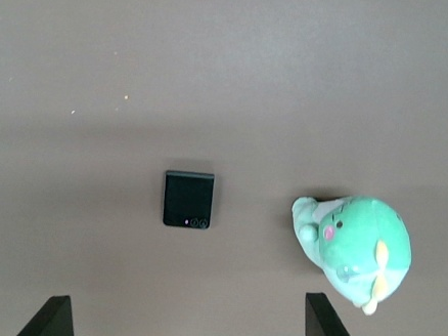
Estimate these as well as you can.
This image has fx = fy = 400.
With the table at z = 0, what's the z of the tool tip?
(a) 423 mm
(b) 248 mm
(a)
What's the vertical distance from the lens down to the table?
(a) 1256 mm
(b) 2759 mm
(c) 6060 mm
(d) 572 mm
(d)
